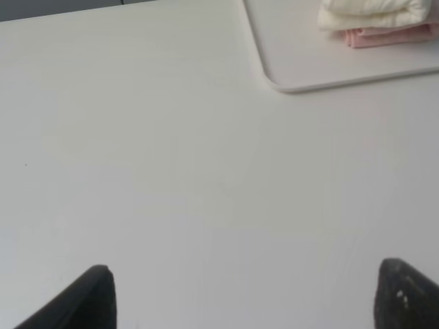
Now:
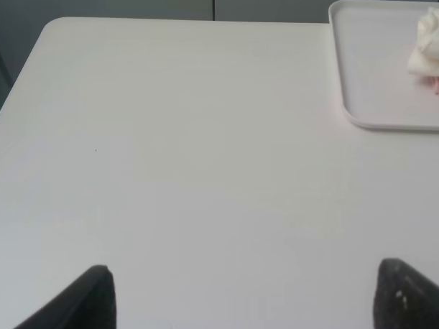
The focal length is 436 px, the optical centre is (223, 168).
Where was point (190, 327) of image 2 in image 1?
[154, 321]
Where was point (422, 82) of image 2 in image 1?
[333, 36]
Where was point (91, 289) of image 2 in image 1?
on the gripper
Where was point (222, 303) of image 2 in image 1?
[180, 291]
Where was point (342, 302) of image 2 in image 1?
[289, 264]
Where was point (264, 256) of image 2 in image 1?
[213, 238]
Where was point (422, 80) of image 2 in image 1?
[333, 35]
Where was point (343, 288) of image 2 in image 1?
[288, 251]
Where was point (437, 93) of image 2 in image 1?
[349, 44]
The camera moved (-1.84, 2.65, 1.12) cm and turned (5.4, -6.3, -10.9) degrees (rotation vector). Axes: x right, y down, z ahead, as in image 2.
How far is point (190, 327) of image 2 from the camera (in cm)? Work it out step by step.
Same point in image 1: (154, 321)
Lens distortion: small
Corrected for the turn = (154, 321) rotated by (-5.4, 6.3, 10.9) degrees = (168, 354)
Disparity in y = 354 − 327 = 27 px
Pixels from centre = 354 − 168 = 186 px
Depth = (focal length × move down − pixels from centre × move ahead) / disparity = (436 × 2.65 − 186 × 1.12) / 27 = (1155.4 − 208.32) / 27 = 947.08 / 27 = 35.1 cm
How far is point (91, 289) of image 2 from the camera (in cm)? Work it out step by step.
Same point in image 1: it moves with the camera, so can't triangulate
Depth by eye ≈ 9.4 cm
